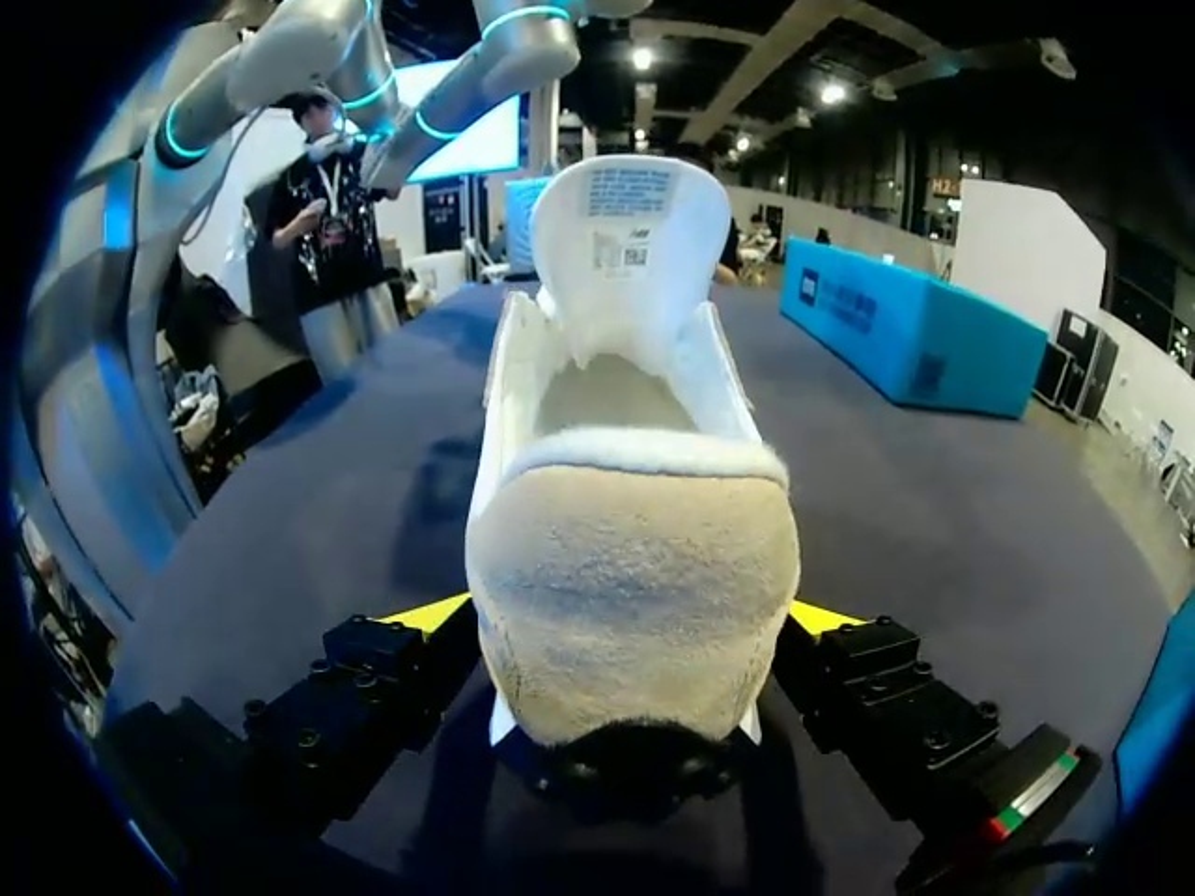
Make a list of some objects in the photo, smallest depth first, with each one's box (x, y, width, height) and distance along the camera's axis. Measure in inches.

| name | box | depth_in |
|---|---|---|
| white chair | [465, 237, 45, 47] | 137.4 |
| white chair | [739, 237, 40, 49] | 202.2 |
| black speaker | [764, 205, 22, 58] | 213.5 |

